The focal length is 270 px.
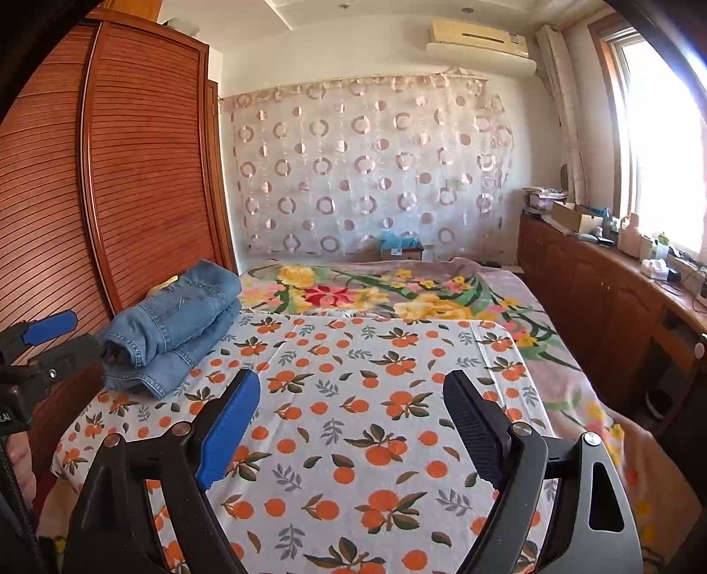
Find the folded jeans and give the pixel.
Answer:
[172,329]

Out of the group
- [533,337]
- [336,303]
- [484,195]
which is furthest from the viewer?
[484,195]

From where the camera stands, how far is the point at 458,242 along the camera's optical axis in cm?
205.2

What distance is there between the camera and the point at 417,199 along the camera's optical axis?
1.97 metres

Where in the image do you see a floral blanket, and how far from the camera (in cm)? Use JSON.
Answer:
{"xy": [397, 292], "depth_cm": 118.8}

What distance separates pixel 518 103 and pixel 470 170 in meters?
0.80

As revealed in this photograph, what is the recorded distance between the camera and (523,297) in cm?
109.4

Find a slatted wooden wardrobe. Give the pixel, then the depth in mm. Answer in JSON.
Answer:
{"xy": [133, 176], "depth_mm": 644}

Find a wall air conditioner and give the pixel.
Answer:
(480, 40)

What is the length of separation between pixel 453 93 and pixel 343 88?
0.84 meters

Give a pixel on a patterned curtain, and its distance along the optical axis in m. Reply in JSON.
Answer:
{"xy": [375, 167], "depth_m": 1.893}

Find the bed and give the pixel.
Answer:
(354,442)

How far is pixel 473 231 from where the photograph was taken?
78.56 inches

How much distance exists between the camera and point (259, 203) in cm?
208.6

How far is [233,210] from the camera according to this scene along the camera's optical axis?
2130 millimetres

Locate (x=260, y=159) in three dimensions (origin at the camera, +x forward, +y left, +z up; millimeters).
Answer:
(1915, 732, 1136)

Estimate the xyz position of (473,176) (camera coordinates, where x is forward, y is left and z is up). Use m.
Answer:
(1.813, -0.941, 0.960)

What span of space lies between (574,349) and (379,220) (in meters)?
1.67

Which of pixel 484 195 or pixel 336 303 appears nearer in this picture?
pixel 336 303

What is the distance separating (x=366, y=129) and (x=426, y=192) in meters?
0.67

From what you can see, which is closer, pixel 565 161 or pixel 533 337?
pixel 533 337

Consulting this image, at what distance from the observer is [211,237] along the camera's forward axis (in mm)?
1180

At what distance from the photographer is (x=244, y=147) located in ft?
6.14
